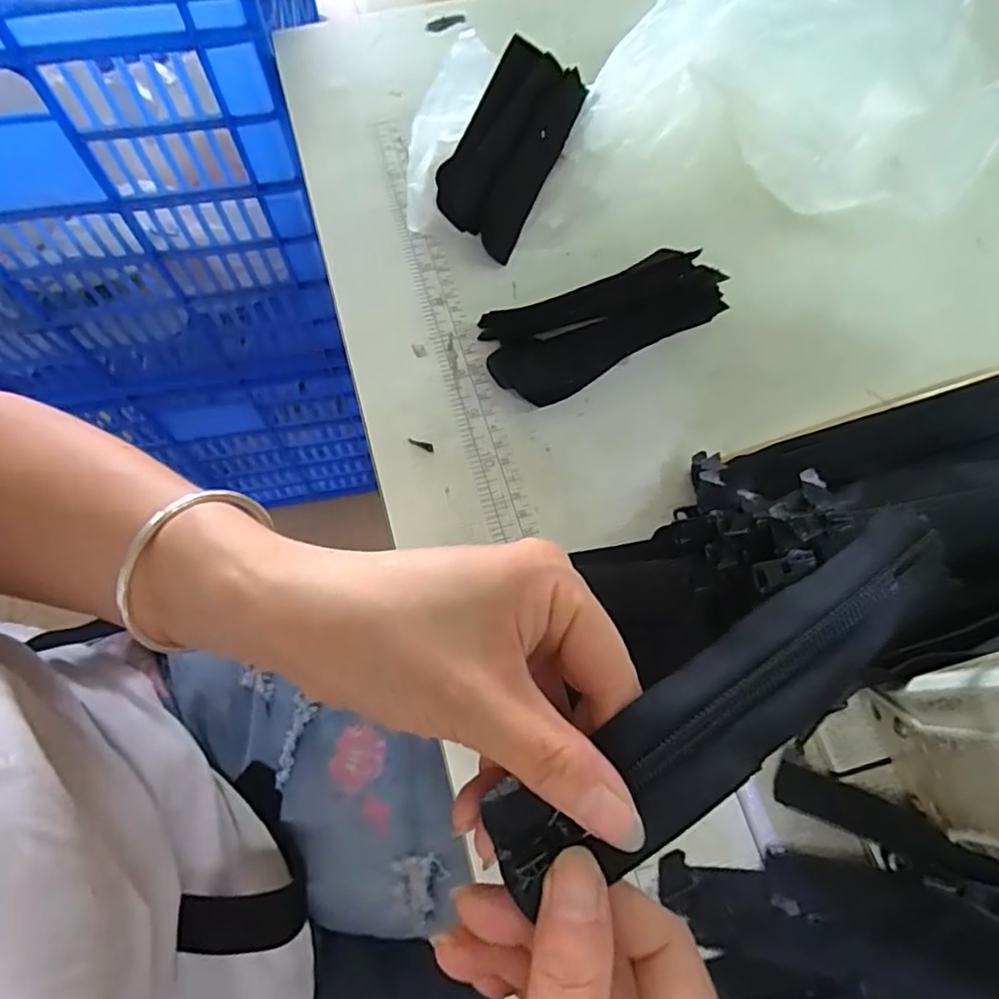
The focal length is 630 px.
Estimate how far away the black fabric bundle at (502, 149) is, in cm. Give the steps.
Opposite edges: (552, 55), (464, 233)
Physical size ~ 11.7 cm
Size in pixels = sqrt((552 - 464)**2 + (233 - 55)**2) = 199 px
Distance from the camera = focal length * physical size / size in pixels = 630 * 11.7 / 199 = 37.0 cm
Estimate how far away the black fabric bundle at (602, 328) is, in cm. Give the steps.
Opposite edges: (486, 365), (726, 276)
Physical size ~ 13.8 cm
Size in pixels = sqrt((726 - 486)**2 + (365 - 276)**2) = 256 px
Distance from the camera = focal length * physical size / size in pixels = 630 * 13.8 / 256 = 34.0 cm
